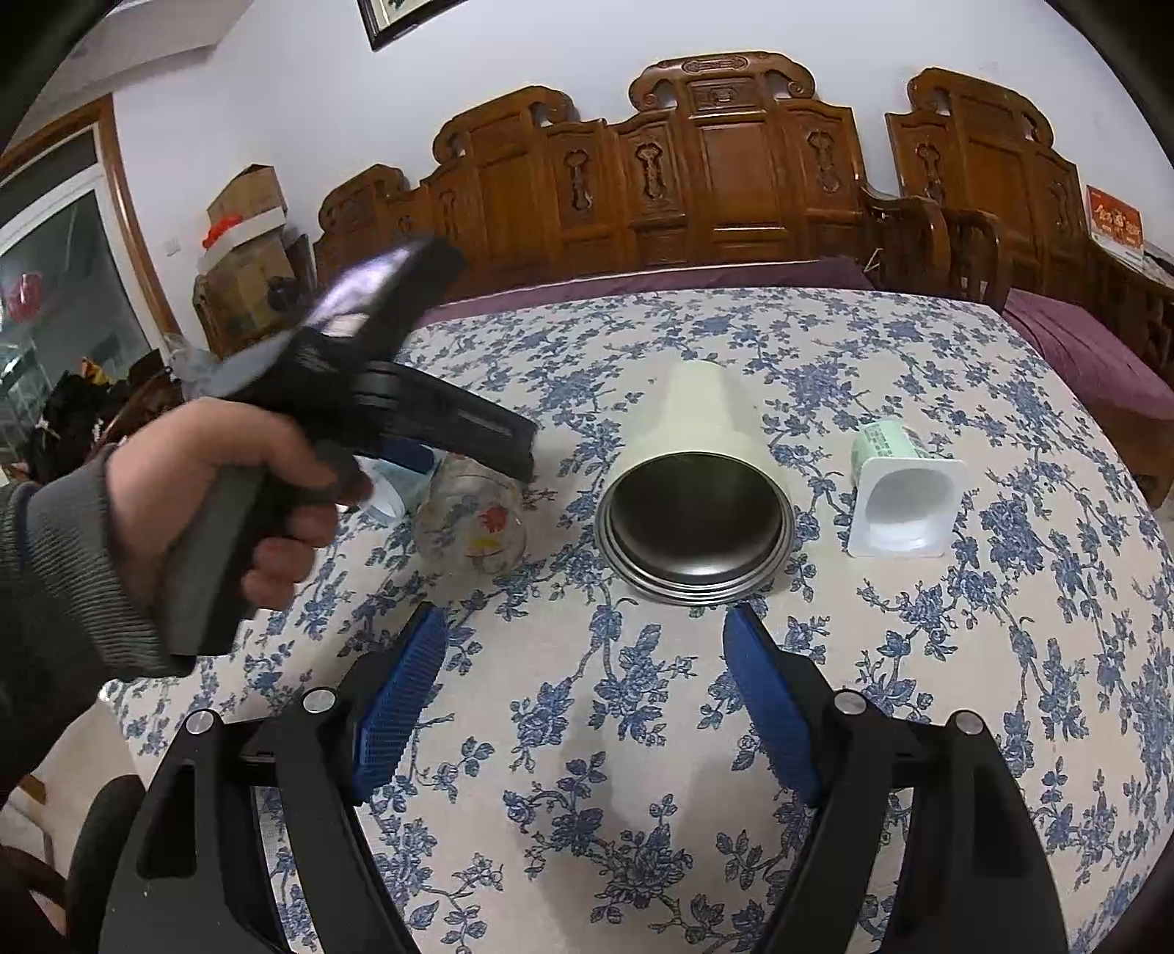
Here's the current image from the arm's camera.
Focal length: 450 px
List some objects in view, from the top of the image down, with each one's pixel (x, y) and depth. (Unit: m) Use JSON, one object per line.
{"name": "carved wooden sofa", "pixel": [734, 157], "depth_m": 0.920}
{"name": "purple seat cushion", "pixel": [839, 272], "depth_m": 0.862}
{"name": "cardboard box", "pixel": [238, 287], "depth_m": 1.354}
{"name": "white yogurt cup", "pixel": [909, 496], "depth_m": 0.191}
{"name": "clear glass cup", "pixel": [469, 519], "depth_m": 0.259}

